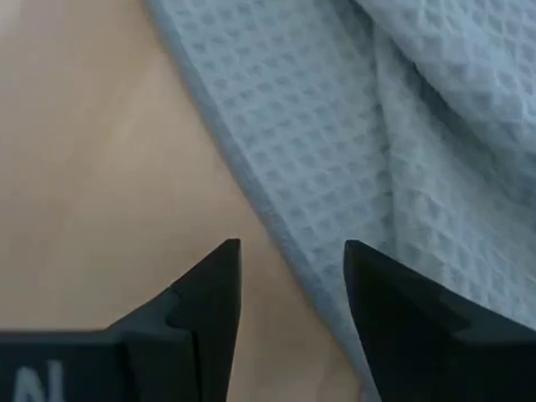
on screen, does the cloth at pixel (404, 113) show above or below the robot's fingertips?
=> In the frame, the cloth at pixel (404, 113) is above the robot's fingertips.
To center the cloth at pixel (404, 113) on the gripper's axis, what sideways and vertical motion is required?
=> Adjust 4.2 cm right and 4.1 cm up.
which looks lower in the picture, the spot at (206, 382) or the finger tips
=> The spot at (206, 382) is lower in the picture.
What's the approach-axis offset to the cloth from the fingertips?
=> 3.0 cm or so.
